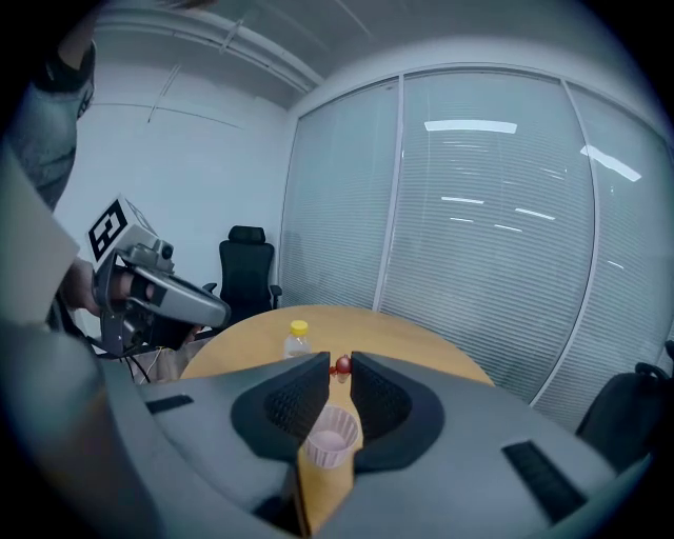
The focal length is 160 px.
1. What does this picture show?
A wide-angle view from a gripper over a round wooden table in an office-like room with glass partitions and black chairs, with a person holding another gripper device on the left.
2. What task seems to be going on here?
Small items on a table seem to be being handled with hand-held grippers.
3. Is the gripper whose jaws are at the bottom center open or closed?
Partly open, with a narrow gap
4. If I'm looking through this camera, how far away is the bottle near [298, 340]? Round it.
0.35 m
